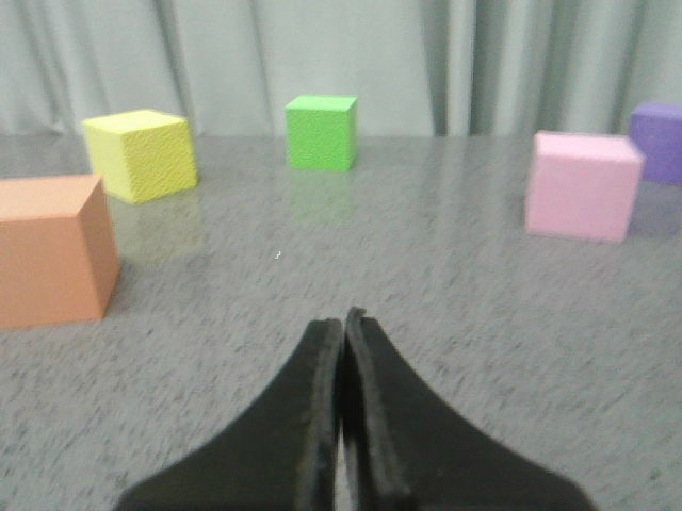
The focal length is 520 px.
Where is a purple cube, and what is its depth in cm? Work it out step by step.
Pixel: (659, 139)
Opposite edges: (655, 102), (655, 180)
Apparent span = 180 - 102 = 78 px
True span ~ 7.6 cm
Distance from the camera = focal length * true span / apparent span = 520 * 7.6 / 78 = 50.7 cm
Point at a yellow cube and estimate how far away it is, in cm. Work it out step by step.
Pixel: (140, 155)
Opposite edges: (91, 164), (193, 147)
Apparent span = sqrt((193 - 91)**2 + (164 - 147)**2) = 103 px
True span ~ 8.7 cm
Distance from the camera = focal length * true span / apparent span = 520 * 8.7 / 103 = 43.9 cm
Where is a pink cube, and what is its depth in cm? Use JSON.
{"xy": [583, 184], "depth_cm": 35.2}
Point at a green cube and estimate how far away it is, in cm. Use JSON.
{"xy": [322, 131], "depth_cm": 49.3}
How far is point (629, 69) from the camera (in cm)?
64.3
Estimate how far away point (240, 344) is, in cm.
25.8
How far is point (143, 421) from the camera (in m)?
0.212
